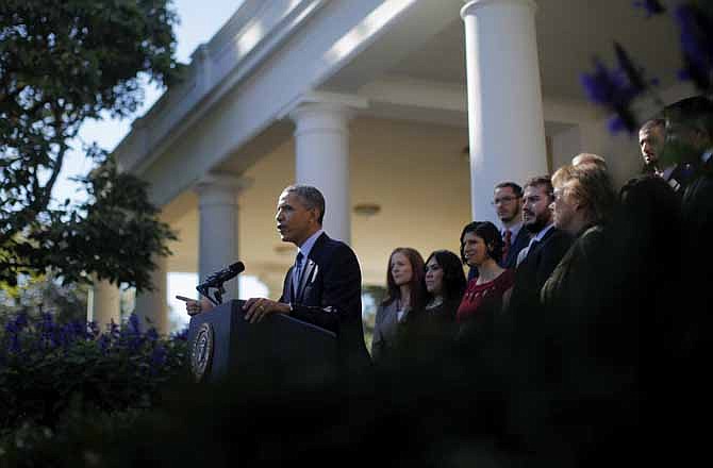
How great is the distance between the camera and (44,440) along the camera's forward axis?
6.48ft

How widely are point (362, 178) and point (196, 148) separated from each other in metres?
3.39

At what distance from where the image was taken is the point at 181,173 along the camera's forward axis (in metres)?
15.3

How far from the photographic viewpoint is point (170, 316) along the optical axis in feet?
184

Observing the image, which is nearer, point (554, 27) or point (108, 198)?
point (554, 27)

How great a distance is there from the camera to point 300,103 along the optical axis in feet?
35.9

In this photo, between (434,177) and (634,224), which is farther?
(434,177)

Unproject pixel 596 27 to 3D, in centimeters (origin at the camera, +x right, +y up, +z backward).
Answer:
(268, 231, -1047)

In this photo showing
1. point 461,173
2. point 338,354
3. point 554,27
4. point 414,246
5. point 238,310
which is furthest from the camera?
point 414,246

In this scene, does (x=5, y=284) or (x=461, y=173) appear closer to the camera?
(x=5, y=284)

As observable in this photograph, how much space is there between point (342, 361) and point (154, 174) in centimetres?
1569

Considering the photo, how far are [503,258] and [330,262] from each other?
248 cm

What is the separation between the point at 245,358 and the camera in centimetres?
171

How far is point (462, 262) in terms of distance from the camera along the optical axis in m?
7.10

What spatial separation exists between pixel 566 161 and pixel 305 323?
9388 mm

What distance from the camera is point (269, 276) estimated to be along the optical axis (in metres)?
26.6

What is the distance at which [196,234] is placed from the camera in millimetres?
21656

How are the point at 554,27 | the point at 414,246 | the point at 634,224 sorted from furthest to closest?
the point at 414,246 > the point at 554,27 > the point at 634,224

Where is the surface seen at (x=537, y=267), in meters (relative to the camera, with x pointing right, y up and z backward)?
(0.87, -0.16, -4.50)

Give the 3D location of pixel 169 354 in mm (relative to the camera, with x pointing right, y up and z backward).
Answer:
(-1768, -1144, -8883)

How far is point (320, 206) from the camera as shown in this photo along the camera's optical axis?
5227mm

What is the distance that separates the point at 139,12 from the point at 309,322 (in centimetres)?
871

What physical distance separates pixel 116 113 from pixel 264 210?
6581 mm
